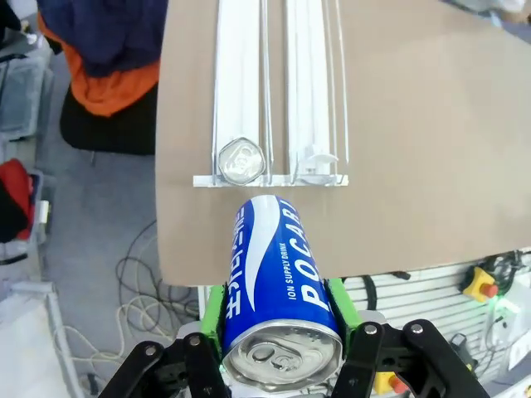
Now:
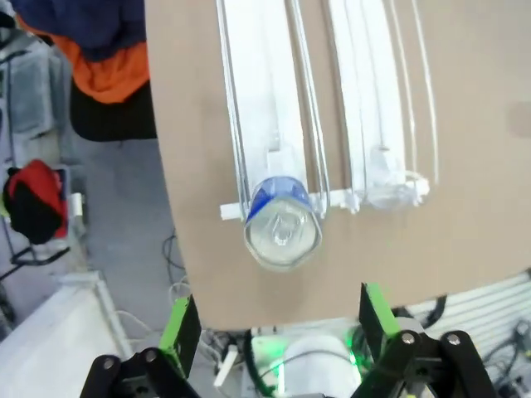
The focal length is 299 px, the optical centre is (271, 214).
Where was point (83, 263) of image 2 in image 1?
[38, 272]
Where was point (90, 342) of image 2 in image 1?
[35, 354]
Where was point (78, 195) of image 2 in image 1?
[46, 203]
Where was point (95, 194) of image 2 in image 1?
[61, 206]
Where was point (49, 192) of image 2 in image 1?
[21, 193]
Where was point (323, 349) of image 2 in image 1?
hidden
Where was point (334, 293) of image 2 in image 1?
hidden
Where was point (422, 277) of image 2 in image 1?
[347, 254]
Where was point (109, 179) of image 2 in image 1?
[76, 194]
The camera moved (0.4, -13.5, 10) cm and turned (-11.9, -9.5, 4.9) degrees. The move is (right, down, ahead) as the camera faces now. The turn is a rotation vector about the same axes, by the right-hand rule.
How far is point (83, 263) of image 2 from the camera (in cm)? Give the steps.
Match in image 1: (38, 272)
Lens distortion: too large to triangulate
Depth by eye ≈ 136.0 cm
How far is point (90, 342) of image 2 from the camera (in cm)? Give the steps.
Match in image 1: (35, 354)
Lens distortion: too large to triangulate
Depth by eye ≈ 125.4 cm
